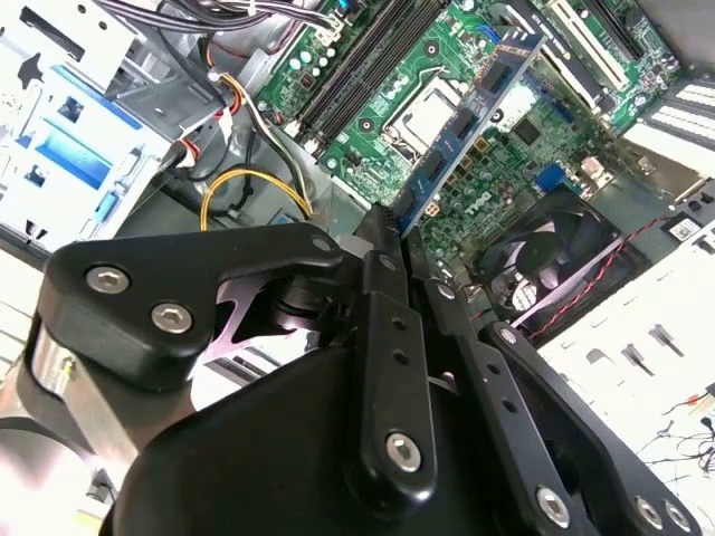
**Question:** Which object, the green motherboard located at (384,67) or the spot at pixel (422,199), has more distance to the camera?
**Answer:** The green motherboard located at (384,67).

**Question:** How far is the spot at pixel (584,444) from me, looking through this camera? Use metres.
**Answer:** 0.092 m.

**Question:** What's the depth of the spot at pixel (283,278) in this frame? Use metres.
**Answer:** 0.111 m.

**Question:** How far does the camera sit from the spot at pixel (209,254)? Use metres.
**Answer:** 0.093 m.

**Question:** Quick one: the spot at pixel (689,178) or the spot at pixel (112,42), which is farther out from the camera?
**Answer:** The spot at pixel (689,178).

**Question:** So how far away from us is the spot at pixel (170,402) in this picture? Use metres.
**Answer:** 0.073 m.

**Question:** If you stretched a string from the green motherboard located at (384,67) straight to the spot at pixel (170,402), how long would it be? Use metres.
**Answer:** 0.319 m.

